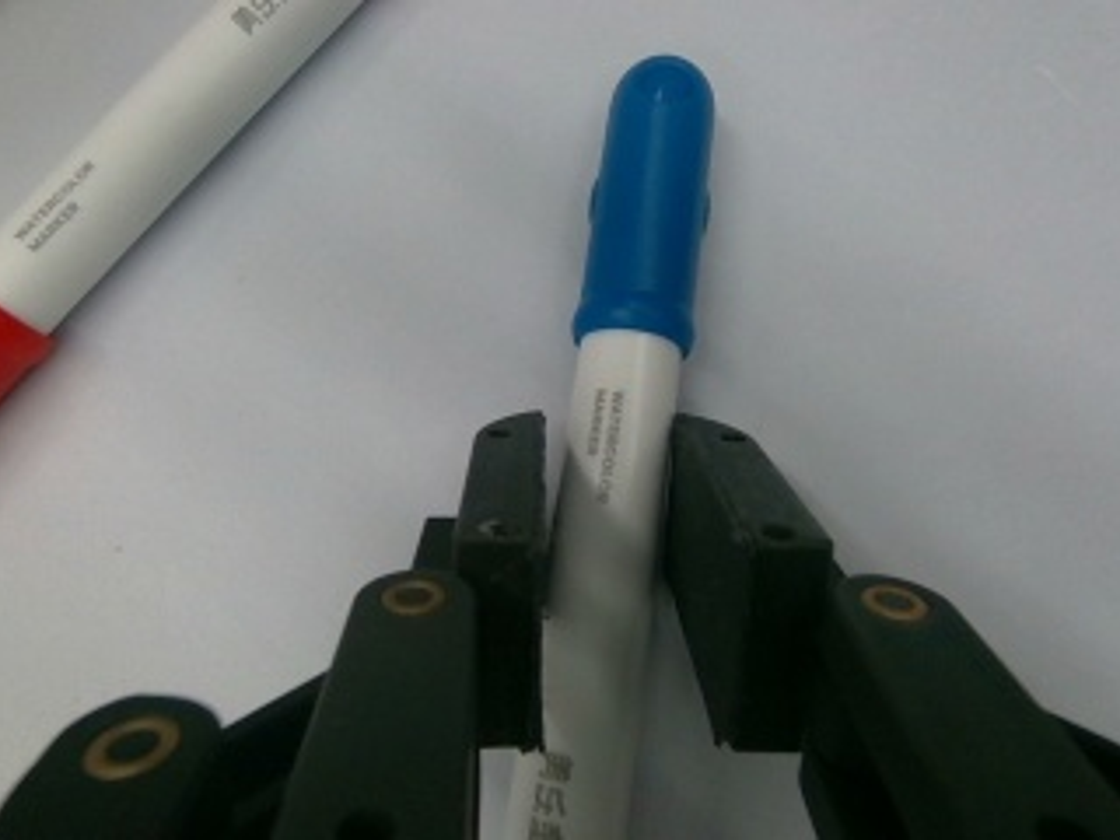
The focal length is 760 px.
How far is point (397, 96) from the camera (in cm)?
12.6
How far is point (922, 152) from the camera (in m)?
0.12
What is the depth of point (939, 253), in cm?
11.9
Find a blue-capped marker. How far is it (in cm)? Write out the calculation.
Position in the image: (649, 211)
Endpoints: (568, 444), (662, 457)
Size in the image = sqrt((662 - 568)^2 + (457 - 444)^2) = 95 px
Real size ≈ 1.1 cm
Depth = focal length * real size / size in the image = 760 * 1.1 / 95 = 8.8 cm
